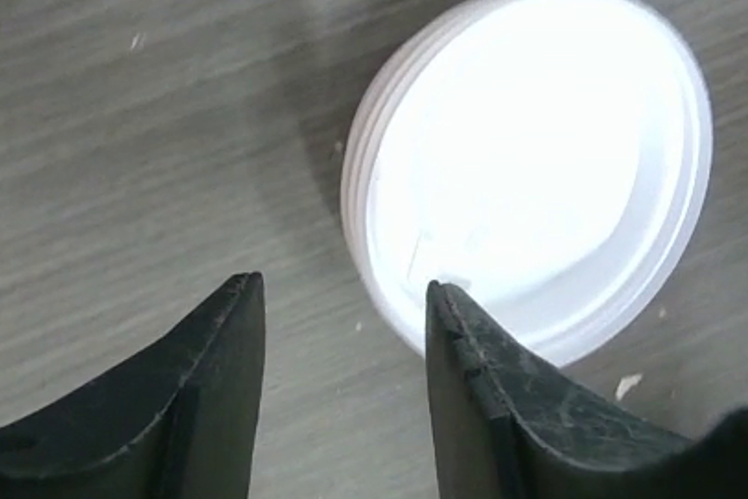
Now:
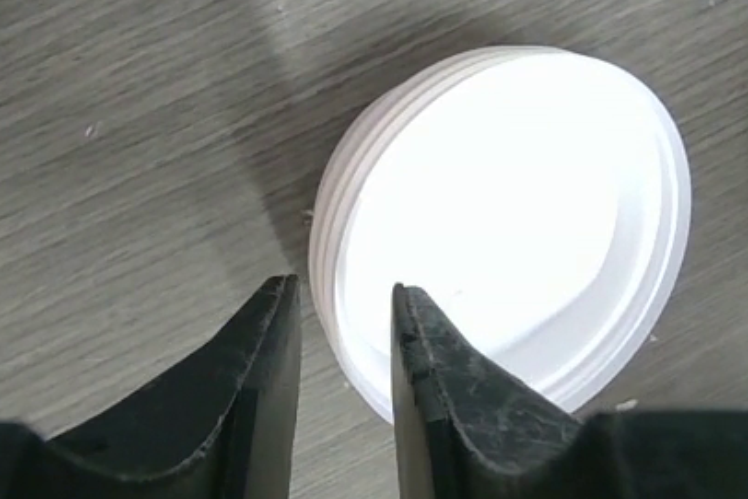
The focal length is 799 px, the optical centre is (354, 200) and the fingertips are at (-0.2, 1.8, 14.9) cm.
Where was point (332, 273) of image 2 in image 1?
[363, 205]
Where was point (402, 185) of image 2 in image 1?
[432, 120]
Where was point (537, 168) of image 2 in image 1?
[562, 114]
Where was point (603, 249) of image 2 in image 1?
[619, 207]
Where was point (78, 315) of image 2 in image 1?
[108, 225]
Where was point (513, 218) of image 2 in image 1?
[535, 162]
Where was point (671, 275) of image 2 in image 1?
[683, 238]
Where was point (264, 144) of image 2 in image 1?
[303, 71]
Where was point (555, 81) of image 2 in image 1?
[584, 22]
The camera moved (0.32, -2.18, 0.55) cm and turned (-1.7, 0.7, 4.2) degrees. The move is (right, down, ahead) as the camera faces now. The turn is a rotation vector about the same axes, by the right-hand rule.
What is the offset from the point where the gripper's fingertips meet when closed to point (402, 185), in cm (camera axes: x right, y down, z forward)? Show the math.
Same point in image 1: (432, 120)
Lens distortion: small
Corrected for the turn = (432, 120) rotated by (1.7, -0.7, -4.2) degrees = (415, 91)
Shift in y = 91 − 185 = -94 px
Pixels from centre = 91 − 200 = -109 px
Depth = (focal length × move down − pixels from centre × move ahead) ÷ shift = (799 × (-2.18) − (-109) × 0.55) ÷ (-94) = (-1741.82 − (-59.95)) ÷ (-94) = -1681.87 ÷ (-94) = 17.9 cm
Right of the camera = (x − centre x) × depth ÷ focal length = (402 − 354) × 17.9 ÷ 799 = 1.1 cm
Down from the camera = (y − centre y) × depth ÷ focal length = (185 − 200) × 17.9 ÷ 799 = -0.3 cm
From the fingertips = (right, down, depth) − fingertips = (1.1, -0.3, 17.9) − (-0.2, 1.8, 14.9) = (1.3, -2.1, 3.0) cm
Is that point where the fingertips would close? no
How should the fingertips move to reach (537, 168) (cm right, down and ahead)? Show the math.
Same point in image 1: (562, 114)
Lens distortion: small
Corrected for the turn = (562, 114) rotated by (1.7, -0.7, -4.2) degrees = (545, 76)
Shift in y = 76 − 168 = -92 px
Pixels from centre = 76 − 200 = -124 px
Depth = (focal length × move down − pixels from centre × move ahead) ÷ shift = (799 × (-2.18) − (-124) × 0.55) ÷ (-92) = (-1741.82 − (-68.2)) ÷ (-92) = -1673.62 ÷ (-92) = 18.2 cm
Right of the camera = (x − centre x) × depth ÷ focal length = (537 − 354) × 18.2 ÷ 799 = 4.2 cm
Down from the camera = (y − centre y) × depth ÷ focal length = (168 − 200) × 18.2 ÷ 799 = -0.7 cm
From the fingertips = (right, down, depth) − fingertips = (4.2, -0.7, 18.2) − (-0.2, 1.8, 14.9) = (4.4, -2.5, 3.3) cm
Is that point where the fingertips would close? no
